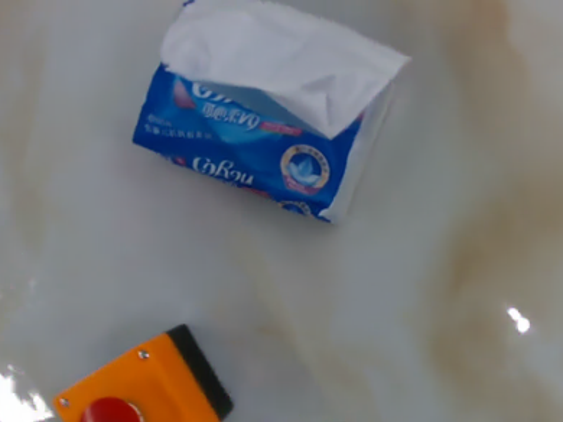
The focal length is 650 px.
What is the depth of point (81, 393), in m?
0.409
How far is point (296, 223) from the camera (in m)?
0.432
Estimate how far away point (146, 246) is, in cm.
45.6
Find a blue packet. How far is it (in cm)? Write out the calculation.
Position in the image: (296, 166)
Endpoints: (150, 87), (364, 158)
Span in the image = sqrt((364 - 150)**2 + (158 - 87)**2) = 225 px
True span ~ 13.4 cm
Distance = focal length * true span / span in the image = 650 * 13.4 / 225 = 38.7 cm
